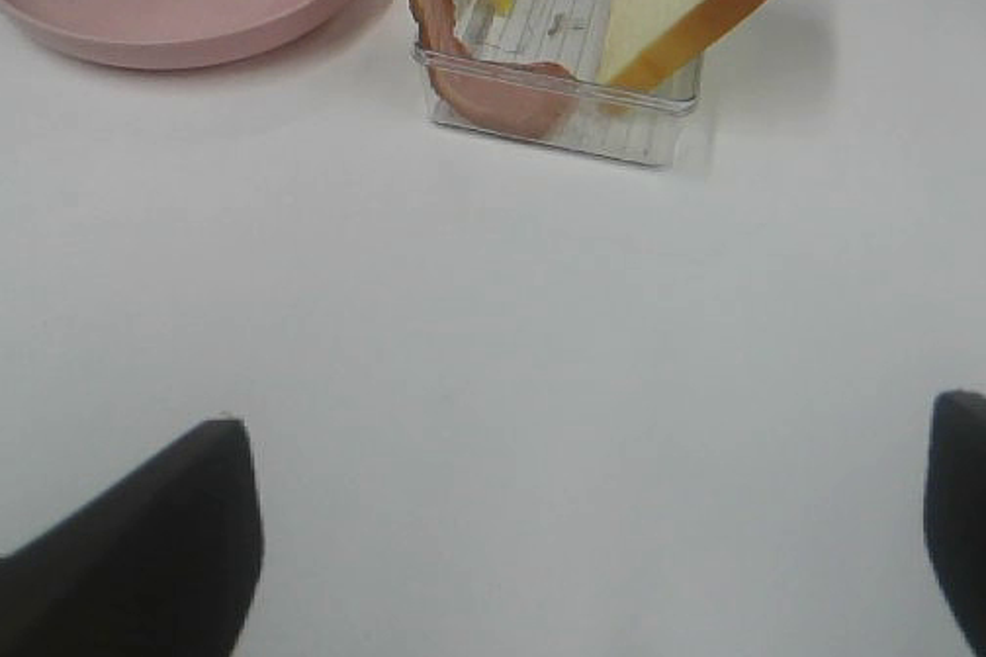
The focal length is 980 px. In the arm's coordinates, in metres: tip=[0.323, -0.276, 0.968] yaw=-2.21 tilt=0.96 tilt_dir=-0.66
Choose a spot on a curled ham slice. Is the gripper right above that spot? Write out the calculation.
Curled ham slice: pixel (511, 108)
Spot straight below the gripper: below the image
Error right in the image: about -0.017 m
Error up in the image: about 0.263 m
Image right, in the arm's axes = (cos(yaw), sin(yaw)) = (cos(-2.21), sin(-2.21)) = (-0.597, -0.803)
Image up, in the arm's axes = (-sin(yaw), cos(yaw)) = (0.803, -0.597)
Move = error right * image right + error up * image up = -0.017 * (-0.597, -0.803) + 0.263 * (0.803, -0.597) = (0.221, -0.143) m
Goal = tip + move = (0.323, -0.276) + (0.221, -0.143) = (0.544, -0.419) m
Length of the move = sqrt(0.221^2 + (-0.143)^2) = 0.263 m
Lined up (within 0.02 m)? 0.263 >= 0.02, so no
